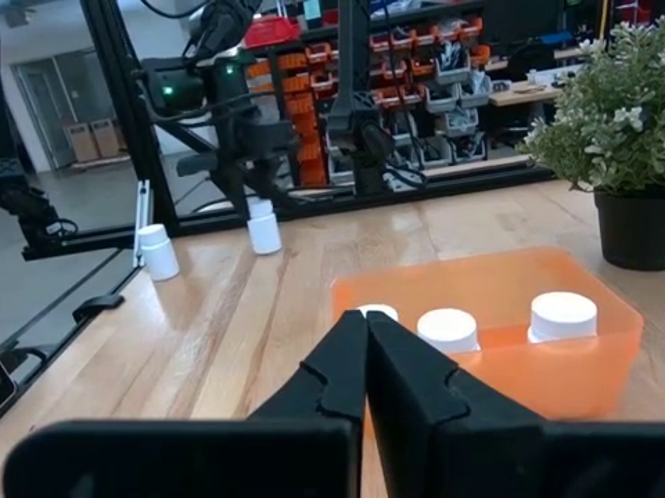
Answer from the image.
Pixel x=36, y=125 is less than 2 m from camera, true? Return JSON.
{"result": false}
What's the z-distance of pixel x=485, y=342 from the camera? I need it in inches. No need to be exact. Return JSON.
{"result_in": 15}
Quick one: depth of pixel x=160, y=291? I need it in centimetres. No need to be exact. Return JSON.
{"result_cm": 58}
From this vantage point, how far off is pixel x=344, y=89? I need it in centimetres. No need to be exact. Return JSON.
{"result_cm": 68}
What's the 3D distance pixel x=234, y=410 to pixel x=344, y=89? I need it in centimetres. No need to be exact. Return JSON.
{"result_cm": 51}
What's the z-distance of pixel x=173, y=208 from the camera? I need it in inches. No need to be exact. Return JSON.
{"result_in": 30}
